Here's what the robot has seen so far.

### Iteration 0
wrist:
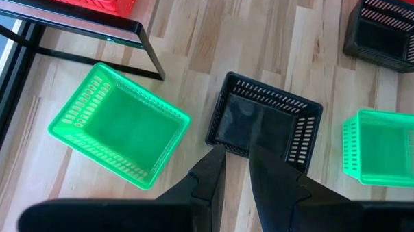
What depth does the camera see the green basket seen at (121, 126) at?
13.6 in

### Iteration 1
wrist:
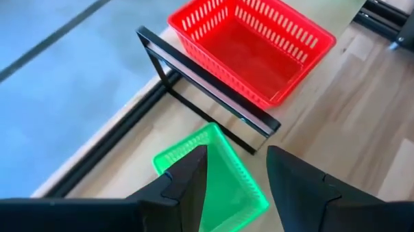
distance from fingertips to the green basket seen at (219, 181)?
11.0 in

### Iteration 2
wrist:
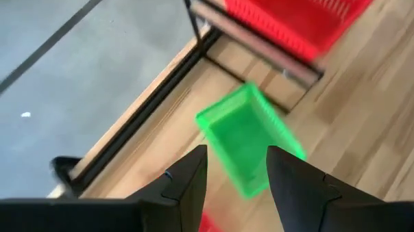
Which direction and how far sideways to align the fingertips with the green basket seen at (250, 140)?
1.6 in right

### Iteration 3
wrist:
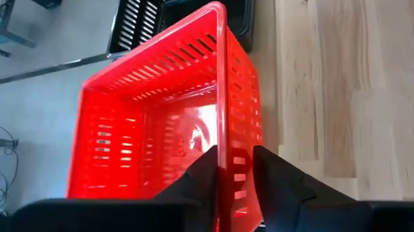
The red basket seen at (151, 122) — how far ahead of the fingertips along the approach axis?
4.9 in
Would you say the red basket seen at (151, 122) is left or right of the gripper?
left
